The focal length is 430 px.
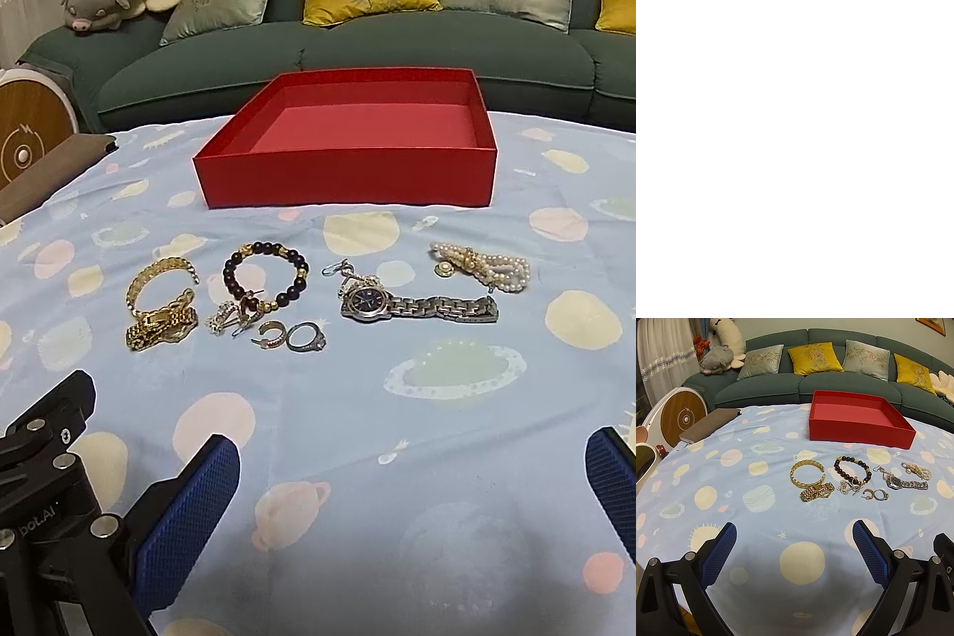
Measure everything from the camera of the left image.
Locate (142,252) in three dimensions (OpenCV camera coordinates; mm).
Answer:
(-149, -53, 334)

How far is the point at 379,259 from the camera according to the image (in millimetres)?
277

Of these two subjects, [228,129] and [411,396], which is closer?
[411,396]

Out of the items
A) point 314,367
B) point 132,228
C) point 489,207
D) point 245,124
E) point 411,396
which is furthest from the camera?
point 245,124

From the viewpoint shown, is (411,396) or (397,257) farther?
(397,257)

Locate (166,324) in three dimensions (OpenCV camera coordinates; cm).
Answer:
(-10.1, 0.5, 27.0)

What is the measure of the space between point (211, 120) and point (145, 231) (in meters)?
0.250

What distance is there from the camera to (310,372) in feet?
0.741

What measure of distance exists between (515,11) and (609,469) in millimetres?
1351

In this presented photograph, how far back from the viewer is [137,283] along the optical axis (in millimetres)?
306

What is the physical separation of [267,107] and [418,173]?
249mm

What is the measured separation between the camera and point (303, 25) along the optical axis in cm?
106.0

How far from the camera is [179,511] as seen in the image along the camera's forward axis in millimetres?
83

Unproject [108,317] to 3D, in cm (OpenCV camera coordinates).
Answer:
(-15.5, 0.0, 28.7)

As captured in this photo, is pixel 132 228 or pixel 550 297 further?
pixel 132 228

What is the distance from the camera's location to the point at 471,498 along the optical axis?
16.4cm

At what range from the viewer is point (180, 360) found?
0.811ft

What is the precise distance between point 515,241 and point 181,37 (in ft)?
4.818

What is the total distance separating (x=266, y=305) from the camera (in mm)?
265

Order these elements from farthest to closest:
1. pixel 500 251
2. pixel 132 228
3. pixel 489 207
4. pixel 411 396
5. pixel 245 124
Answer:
1. pixel 245 124
2. pixel 132 228
3. pixel 489 207
4. pixel 500 251
5. pixel 411 396

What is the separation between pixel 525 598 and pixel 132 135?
2.244 feet

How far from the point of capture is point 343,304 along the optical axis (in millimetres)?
255

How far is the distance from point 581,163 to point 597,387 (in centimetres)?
26.4
